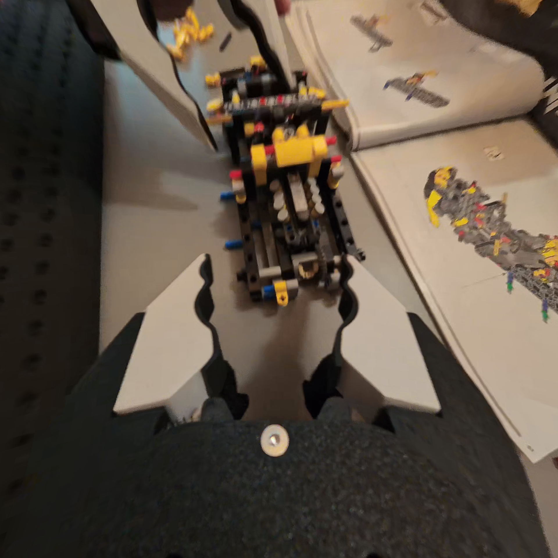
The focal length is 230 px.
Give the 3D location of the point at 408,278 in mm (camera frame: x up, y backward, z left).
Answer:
(1, -189, -105)

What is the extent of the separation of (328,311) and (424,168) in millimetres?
168

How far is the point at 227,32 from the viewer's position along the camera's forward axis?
292 mm

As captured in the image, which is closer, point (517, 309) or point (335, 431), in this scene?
point (335, 431)

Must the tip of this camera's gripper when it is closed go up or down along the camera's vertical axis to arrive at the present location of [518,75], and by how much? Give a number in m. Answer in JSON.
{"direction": "up", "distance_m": 0.179}

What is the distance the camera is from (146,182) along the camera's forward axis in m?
0.216

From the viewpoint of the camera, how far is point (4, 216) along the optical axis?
173 mm

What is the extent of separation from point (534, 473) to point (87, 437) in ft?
0.778

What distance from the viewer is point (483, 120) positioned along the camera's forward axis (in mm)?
233

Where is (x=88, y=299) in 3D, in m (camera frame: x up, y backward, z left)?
(-0.015, -0.172, 0.140)

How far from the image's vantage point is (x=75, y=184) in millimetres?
194

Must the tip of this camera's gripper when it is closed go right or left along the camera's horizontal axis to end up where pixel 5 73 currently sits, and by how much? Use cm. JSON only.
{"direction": "left", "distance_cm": 25.6}

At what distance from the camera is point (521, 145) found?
231 millimetres

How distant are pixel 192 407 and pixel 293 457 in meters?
0.035

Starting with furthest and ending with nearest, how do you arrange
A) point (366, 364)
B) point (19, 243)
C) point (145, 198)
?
1. point (145, 198)
2. point (19, 243)
3. point (366, 364)

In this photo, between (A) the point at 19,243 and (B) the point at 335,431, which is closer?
(B) the point at 335,431

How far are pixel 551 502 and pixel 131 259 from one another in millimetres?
325

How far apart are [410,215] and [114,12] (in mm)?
229

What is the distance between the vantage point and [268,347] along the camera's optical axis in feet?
0.557

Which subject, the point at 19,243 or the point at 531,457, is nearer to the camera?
the point at 531,457

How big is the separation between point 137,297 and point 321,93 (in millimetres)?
248

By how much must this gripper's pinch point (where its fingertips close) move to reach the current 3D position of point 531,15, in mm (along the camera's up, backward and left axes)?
(246, -79, -250)

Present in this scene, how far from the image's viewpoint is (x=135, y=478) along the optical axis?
44 mm

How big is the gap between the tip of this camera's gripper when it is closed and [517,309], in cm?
18.8

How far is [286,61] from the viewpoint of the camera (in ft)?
0.490

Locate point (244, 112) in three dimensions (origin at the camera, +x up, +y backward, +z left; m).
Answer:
(0.135, -0.190, 0.028)

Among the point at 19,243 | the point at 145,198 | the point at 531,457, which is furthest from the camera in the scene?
the point at 145,198
